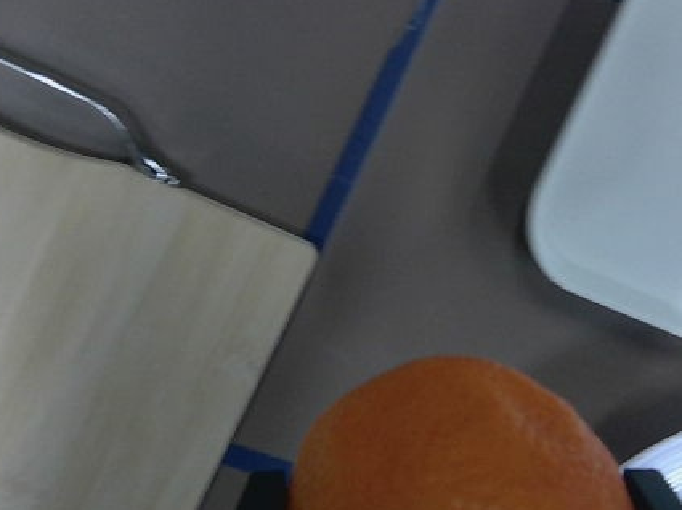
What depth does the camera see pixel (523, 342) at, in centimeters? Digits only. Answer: 31.7
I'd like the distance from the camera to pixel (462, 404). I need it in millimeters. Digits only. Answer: 136
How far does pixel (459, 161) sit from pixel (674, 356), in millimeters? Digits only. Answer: 135
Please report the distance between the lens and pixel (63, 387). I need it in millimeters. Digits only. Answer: 292
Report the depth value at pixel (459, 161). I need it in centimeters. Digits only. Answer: 29.9
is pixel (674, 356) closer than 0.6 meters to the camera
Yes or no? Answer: Yes.
